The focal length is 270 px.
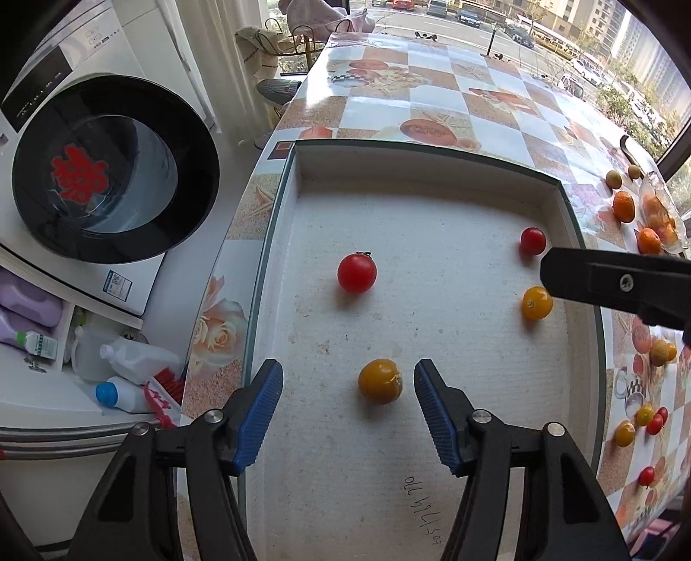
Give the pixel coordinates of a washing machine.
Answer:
[112,172]

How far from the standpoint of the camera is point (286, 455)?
0.415ft

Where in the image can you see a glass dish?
[660, 211]

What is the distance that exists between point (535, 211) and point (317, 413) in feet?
0.72

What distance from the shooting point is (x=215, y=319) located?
15.7 centimetres

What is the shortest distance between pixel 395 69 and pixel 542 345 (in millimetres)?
354

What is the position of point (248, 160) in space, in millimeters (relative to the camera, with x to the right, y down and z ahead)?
(-405, -549, 935)

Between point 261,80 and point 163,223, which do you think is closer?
point 163,223

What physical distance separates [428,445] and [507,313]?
0.308 ft

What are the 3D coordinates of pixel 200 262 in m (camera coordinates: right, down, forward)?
(-0.491, -0.110, 0.783)

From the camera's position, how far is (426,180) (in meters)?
0.18

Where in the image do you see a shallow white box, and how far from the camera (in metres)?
[432,168], 0.166 metres

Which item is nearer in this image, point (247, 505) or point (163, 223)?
point (247, 505)

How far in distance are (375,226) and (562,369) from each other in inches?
6.52

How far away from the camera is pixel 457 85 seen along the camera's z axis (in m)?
0.24

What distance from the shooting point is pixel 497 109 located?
0.23 metres

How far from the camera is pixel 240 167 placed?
927 mm

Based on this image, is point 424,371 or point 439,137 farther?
point 439,137

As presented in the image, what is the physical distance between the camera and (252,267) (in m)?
0.17

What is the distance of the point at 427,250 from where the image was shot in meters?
0.16
